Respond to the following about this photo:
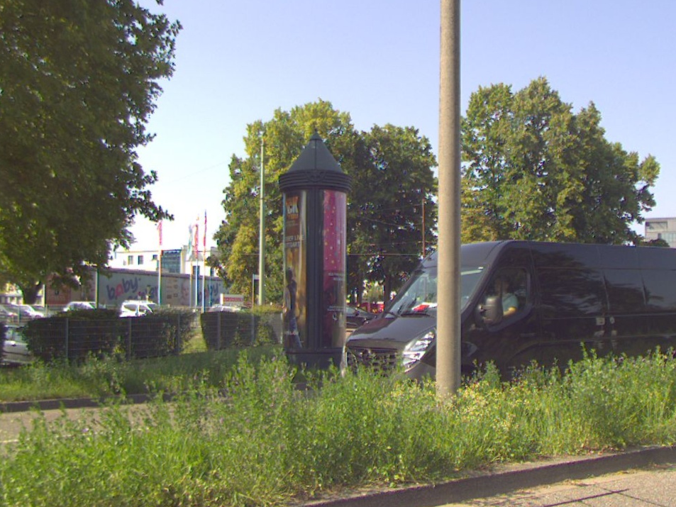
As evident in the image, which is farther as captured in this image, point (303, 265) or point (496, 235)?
point (496, 235)

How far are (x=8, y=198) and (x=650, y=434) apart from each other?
18.7m

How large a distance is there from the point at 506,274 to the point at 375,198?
6288cm

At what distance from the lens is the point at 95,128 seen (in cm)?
1599

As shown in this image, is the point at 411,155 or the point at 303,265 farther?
the point at 411,155

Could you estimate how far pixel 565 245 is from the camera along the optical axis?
68.1 metres

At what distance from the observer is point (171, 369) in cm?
1285

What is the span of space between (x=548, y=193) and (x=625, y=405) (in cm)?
5868

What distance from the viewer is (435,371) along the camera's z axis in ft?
20.3

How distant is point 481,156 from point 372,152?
12.2 metres

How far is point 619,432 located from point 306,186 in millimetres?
10372

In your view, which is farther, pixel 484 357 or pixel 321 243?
pixel 321 243

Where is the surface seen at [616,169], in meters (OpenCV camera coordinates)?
(26.89, -7.72, 67.49)

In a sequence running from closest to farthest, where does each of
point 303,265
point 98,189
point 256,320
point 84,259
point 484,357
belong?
point 484,357, point 303,265, point 98,189, point 84,259, point 256,320

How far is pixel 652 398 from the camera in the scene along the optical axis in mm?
7156

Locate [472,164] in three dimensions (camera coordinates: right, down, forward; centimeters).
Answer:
(1316, -829, 6836)

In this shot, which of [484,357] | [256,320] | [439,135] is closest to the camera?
[439,135]

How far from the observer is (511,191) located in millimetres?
63316

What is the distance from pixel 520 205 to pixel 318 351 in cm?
4910

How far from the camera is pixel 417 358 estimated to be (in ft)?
30.4

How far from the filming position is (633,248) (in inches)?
2967

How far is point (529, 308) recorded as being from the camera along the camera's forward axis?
9.34 meters

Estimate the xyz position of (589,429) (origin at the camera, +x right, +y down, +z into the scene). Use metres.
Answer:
(2.33, 1.57, 6.37)
